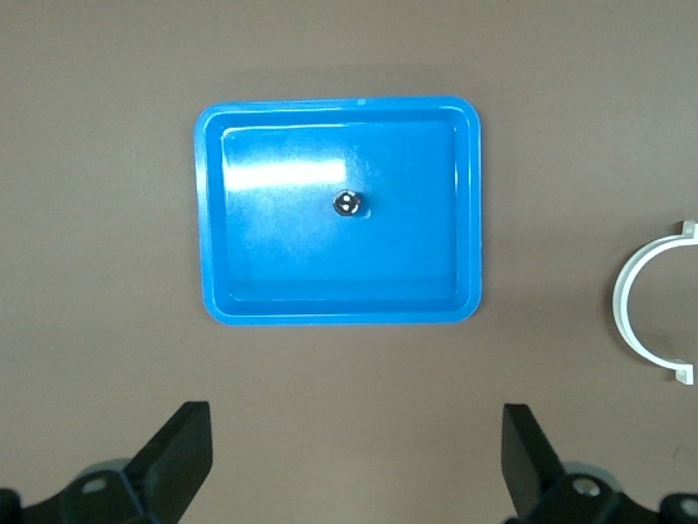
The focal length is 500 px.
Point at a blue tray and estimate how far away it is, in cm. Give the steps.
Position in the image: (339, 206)
Opposite edges: (199, 216), (479, 208)
Size in pixels = √((479 - 199)² + (216 - 208)²) = 280 px
Actual size ≈ 33.2 cm
Distance = focal length · actual size / size in pixels = 500 · 33.2 / 280 = 59.3 cm
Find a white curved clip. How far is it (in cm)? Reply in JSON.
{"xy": [692, 229], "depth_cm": 57.8}
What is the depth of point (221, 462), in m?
0.64
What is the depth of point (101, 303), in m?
0.63
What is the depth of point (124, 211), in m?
0.62
